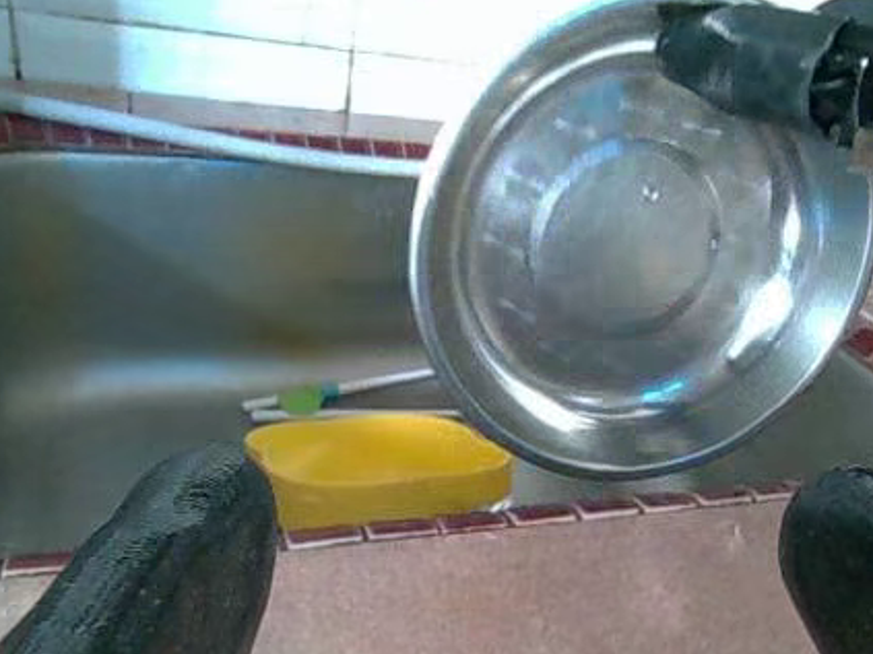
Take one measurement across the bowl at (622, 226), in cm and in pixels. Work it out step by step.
Physical size ≈ 16.8 cm
Opposite edges: (512, 59), (757, 429)
Size in pixels = √((757 - 512)² + (429 - 59)²) = 444 px
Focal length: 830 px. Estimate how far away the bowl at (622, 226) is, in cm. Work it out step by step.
Depth = focal length · physical size / size in pixels = 830 · 16.8 / 444 = 31.4 cm
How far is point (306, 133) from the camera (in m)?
0.476
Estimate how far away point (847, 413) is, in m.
0.375
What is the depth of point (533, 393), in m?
0.328
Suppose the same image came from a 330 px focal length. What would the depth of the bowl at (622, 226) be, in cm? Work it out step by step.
Depth = focal length · physical size / size in pixels = 330 · 16.8 / 444 = 12.5 cm
